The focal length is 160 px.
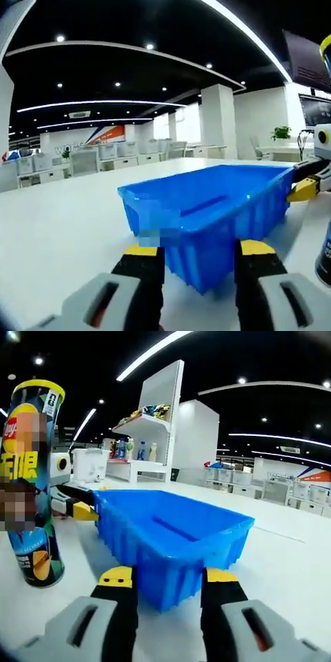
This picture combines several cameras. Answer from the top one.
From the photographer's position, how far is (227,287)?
0.342 feet

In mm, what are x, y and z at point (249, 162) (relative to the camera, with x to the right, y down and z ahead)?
(459, -16, 784)

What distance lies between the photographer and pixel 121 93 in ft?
15.53

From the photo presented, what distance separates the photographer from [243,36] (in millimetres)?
1937

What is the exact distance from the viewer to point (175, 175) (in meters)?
0.27

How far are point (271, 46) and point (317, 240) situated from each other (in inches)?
139.17

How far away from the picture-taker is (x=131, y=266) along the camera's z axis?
0.07 meters

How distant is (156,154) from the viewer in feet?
8.96

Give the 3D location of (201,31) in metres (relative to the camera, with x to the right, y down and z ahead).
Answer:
(0.477, -2.376, 2.018)

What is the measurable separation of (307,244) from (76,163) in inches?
94.02

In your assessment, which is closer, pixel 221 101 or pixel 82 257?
pixel 82 257

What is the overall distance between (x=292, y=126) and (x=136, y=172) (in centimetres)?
465.6

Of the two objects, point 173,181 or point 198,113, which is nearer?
point 173,181

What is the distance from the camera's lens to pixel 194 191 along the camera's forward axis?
0.28 metres

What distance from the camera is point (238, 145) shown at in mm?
4914

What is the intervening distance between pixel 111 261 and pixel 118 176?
2.087ft

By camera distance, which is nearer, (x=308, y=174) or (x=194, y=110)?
(x=308, y=174)

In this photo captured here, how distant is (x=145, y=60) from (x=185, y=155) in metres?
2.37

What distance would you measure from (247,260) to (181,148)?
9.589 ft

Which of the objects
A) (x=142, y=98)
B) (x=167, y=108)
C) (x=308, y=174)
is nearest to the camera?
(x=308, y=174)

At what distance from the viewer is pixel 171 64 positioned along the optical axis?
3.27m

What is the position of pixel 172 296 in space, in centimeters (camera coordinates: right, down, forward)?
(-0.2, 11.7, 10.6)

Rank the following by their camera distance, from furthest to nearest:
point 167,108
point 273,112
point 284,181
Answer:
point 167,108, point 273,112, point 284,181
